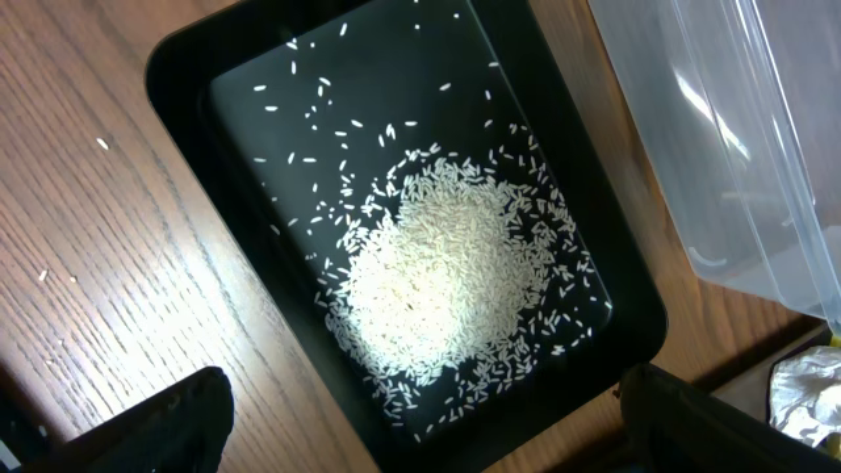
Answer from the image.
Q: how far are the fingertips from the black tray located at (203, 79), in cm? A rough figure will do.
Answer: Approx. 21 cm.
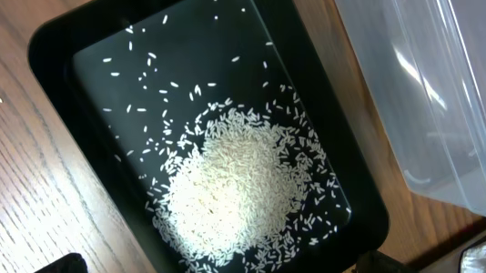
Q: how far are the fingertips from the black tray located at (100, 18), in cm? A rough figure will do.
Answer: Approx. 20 cm.
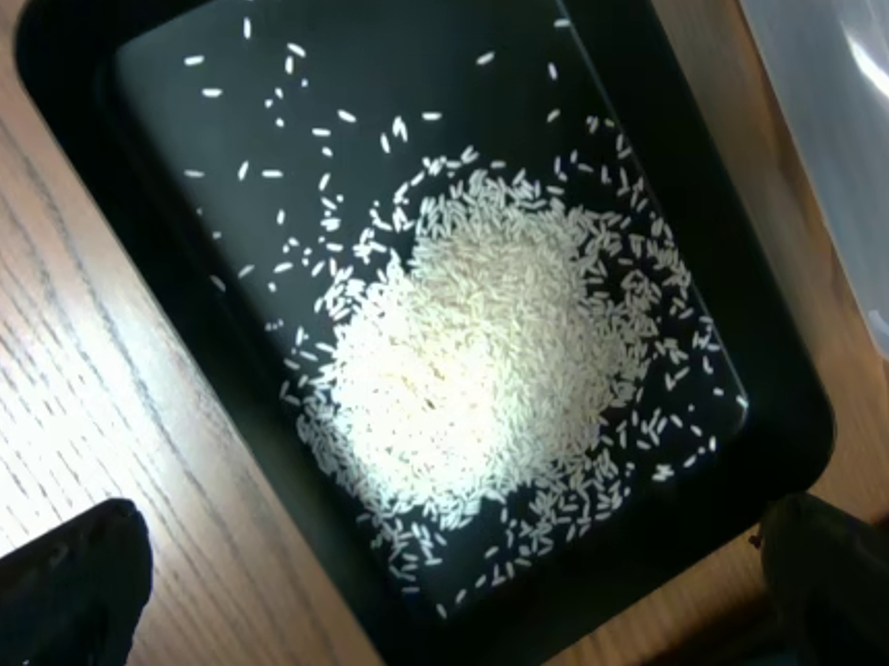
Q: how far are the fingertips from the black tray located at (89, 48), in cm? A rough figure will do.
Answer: Approx. 20 cm.
